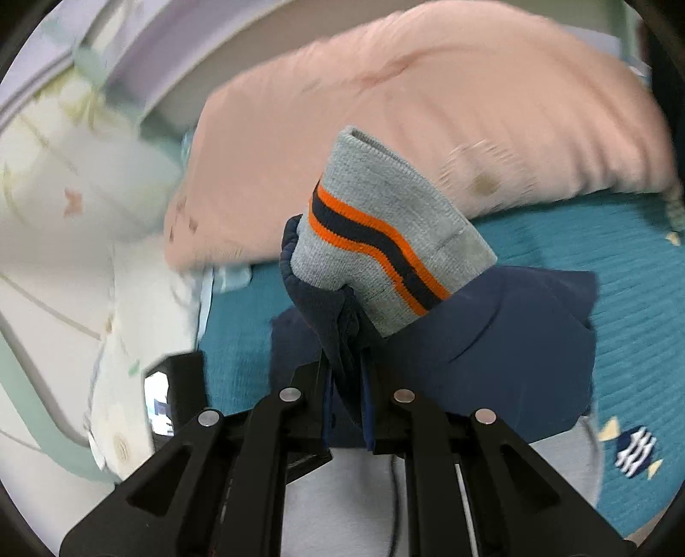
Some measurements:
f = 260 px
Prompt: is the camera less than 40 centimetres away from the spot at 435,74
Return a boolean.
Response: true

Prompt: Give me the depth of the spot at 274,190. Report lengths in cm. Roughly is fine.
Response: 39 centimetres

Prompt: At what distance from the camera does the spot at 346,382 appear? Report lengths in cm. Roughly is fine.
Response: 10 centimetres

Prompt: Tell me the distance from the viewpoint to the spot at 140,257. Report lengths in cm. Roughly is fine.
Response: 68 centimetres

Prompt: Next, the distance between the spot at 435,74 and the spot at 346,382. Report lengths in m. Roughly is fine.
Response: 0.37 metres

